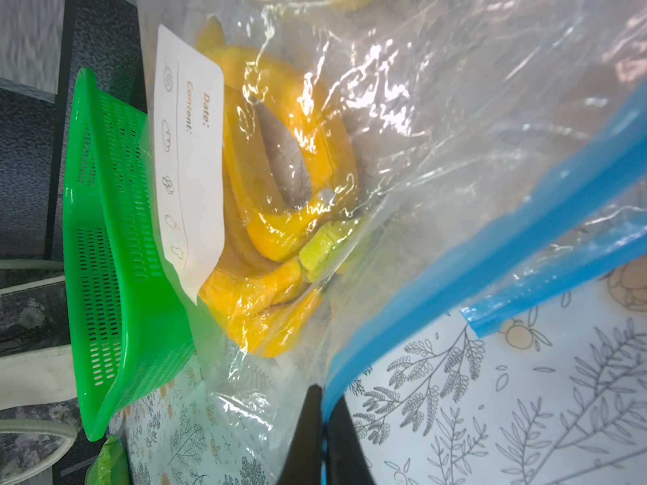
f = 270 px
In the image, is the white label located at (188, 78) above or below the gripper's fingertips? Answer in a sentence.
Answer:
The white label located at (188, 78) appears above the gripper's fingertips in the image.
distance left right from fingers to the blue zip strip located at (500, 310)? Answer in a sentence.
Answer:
For the fingers to line up with the blue zip strip located at (500, 310), the hand should shift 8.3 cm right.
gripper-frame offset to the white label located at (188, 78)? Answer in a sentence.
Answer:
Measured from the fingertips in gripper coordinates, the white label located at (188, 78) lies 7.0 cm left, 9.7 cm up and 10.0 cm forward.
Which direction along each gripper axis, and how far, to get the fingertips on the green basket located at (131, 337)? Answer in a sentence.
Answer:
Using the gripper's own axes, the move from the fingertips to the green basket located at (131, 337) is 14.2 cm left, 6.1 cm down and 9.0 cm forward.
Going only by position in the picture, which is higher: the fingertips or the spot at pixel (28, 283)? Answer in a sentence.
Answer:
In the picture, the spot at pixel (28, 283) appears higher than the fingertips.
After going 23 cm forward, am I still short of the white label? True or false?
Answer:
false
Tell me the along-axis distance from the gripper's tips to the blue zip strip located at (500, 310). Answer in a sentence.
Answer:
The forward offset of the blue zip strip located at (500, 310) from the gripper's fingertips along the gripper's pointing direction is 3.8 cm.
